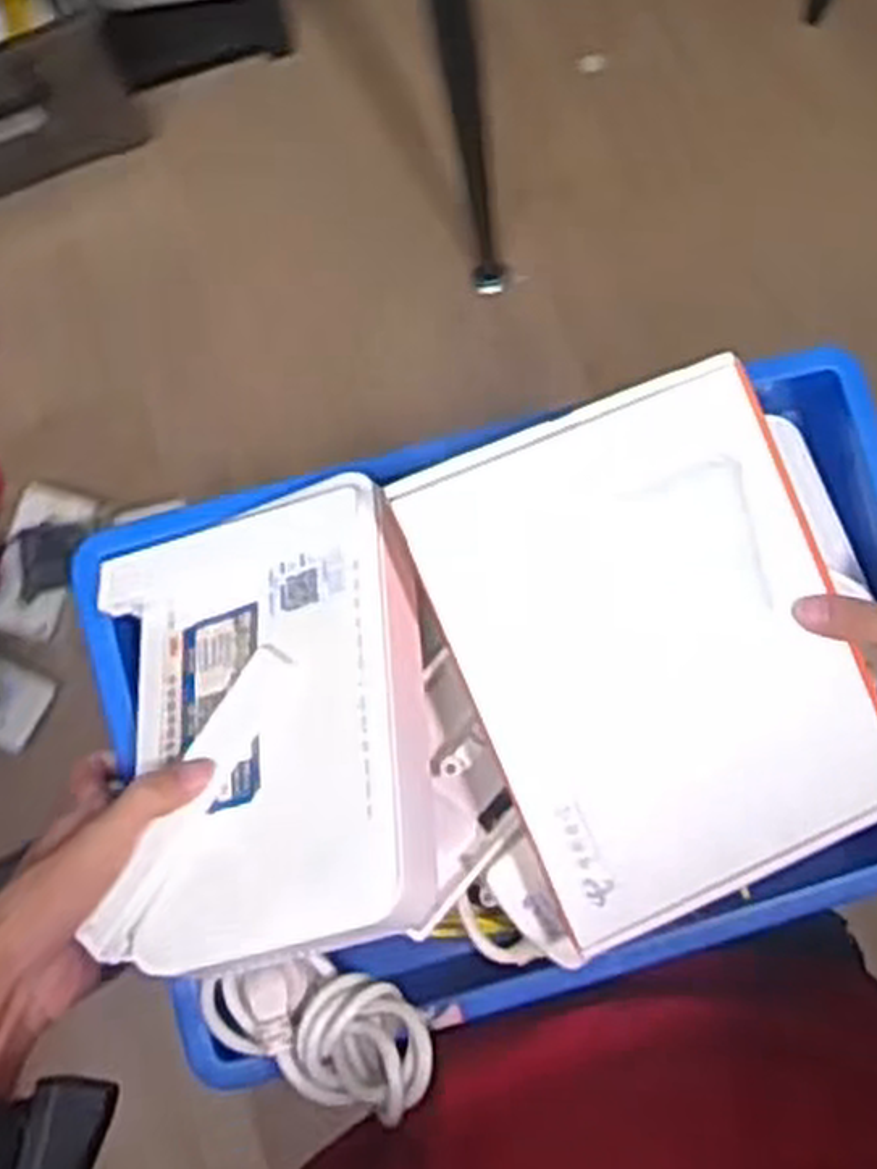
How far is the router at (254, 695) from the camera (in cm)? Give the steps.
Opposite edges: (276, 501), (273, 957)
Actual size ≈ 21.7 cm
Apparent size = √((276 − 273)² + (957 − 501)²) = 456 px
Focal length ≈ 1260 px
Distance from the camera = focal length × actual size ÷ apparent size = 1260 × 21.7 ÷ 456 = 60.0 cm
